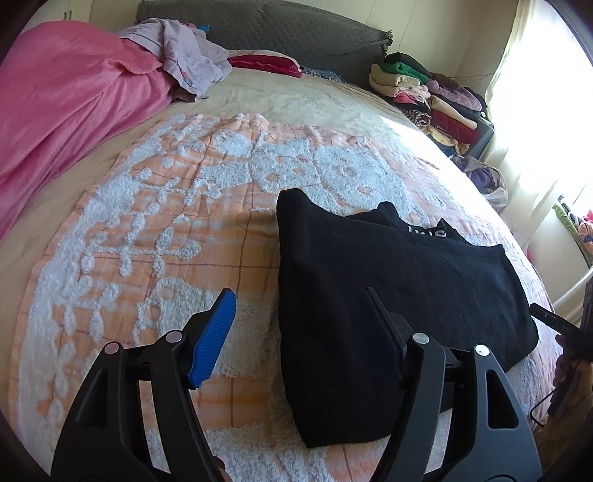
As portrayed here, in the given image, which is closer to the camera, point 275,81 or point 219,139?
point 219,139

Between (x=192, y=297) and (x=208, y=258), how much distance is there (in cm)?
4.1

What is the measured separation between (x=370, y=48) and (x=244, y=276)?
2086 millimetres

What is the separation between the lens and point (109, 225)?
0.18 m

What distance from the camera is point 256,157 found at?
0.34 meters

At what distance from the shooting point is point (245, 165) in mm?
318

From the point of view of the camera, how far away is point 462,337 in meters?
0.17

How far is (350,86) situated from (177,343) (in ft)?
5.60

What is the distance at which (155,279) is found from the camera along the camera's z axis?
16.6 centimetres

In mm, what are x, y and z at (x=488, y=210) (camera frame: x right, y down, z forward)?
(611, -84, 529)

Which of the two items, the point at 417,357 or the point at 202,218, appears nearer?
the point at 417,357

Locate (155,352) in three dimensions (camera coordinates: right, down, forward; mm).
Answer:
(-49, 40, 61)

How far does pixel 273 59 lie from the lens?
107.8 cm

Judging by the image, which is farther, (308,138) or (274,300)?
(308,138)

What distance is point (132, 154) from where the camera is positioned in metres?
0.28

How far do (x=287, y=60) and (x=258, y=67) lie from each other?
190 mm

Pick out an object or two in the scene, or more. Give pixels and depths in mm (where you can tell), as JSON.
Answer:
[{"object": "lilac garment", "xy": [189, 56], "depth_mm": 518}, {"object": "black garment", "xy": [337, 278], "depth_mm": 182}, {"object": "orange-and-white bedspread", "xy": [167, 241], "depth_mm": 192}, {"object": "pink blanket", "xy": [74, 111]}]

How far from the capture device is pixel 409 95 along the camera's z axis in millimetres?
1237
